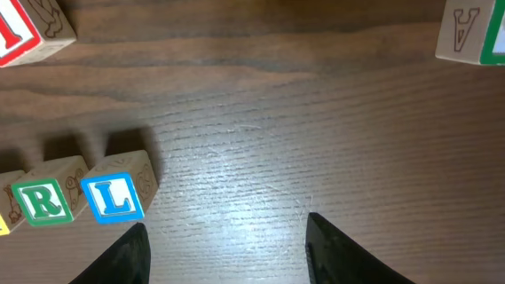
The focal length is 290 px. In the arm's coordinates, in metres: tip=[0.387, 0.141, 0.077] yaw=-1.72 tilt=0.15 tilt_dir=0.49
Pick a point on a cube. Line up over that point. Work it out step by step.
Cube: pixel (15, 21)
Spot straight below the gripper: (231, 151)
Gap right in the picture ≈ -0.098 m
Gap up in the picture ≈ 0.072 m
Picture right, in the arm's axes = (cos(yaw), sin(yaw)) = (cos(-1.72), sin(-1.72)) = (-0.149, -0.989)
Picture up, in the arm's axes = (-sin(yaw), cos(yaw)) = (0.989, -0.149)
Move = gap right × picture right + gap up × picture up = -0.098 × (-0.149, -0.989) + 0.072 × (0.989, -0.149) = (0.086, 0.086) m
Goal = tip + move = (0.387, 0.141) + (0.086, 0.086) = (0.473, 0.227) m
Distance to move = √(0.086² + 0.086²) = 0.122 m
Lined up already (within 0.02 m)? 0.122 ≥ 0.02, so no
